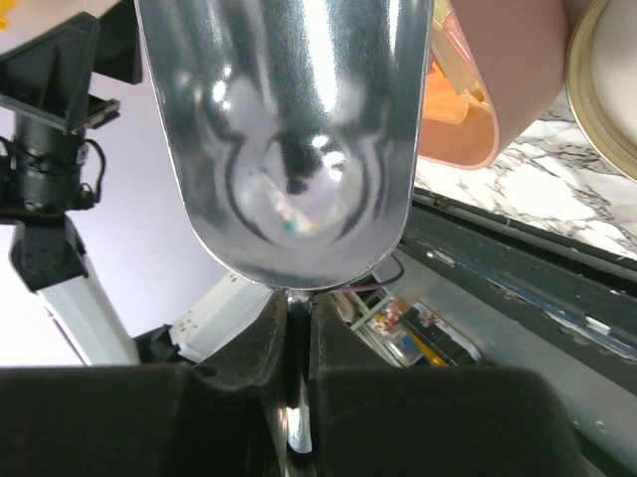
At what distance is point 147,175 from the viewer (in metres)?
0.761

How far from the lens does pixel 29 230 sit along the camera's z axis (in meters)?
0.383

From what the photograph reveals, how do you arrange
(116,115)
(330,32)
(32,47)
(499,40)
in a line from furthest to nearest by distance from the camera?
1. (116,115)
2. (32,47)
3. (499,40)
4. (330,32)

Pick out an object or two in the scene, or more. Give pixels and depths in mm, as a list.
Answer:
- metal scoop (290, 130): 88 mm

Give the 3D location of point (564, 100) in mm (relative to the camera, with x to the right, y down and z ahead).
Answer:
(100, -57, 158)

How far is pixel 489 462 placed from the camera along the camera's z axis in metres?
0.029

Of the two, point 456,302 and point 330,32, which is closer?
point 330,32

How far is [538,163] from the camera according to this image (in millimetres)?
198

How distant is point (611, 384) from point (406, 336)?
0.564 metres

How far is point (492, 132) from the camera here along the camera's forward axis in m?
0.173

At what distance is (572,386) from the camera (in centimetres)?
38.2

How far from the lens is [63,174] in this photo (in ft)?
1.236

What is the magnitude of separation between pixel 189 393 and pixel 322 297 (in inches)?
3.73

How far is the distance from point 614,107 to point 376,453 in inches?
6.50

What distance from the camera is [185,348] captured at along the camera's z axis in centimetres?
55.6

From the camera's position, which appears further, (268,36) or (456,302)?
(456,302)

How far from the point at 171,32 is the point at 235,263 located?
5.5cm

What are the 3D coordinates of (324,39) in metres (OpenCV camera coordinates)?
(0.001, -0.039, 0.076)
